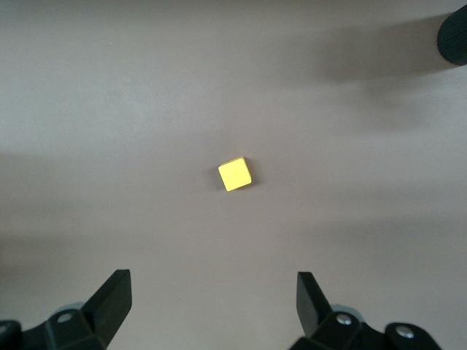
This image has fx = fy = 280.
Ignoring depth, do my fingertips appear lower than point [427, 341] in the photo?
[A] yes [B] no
B

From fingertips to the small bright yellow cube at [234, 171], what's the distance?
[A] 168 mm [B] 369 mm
B

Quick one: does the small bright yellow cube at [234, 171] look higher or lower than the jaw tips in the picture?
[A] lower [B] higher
B

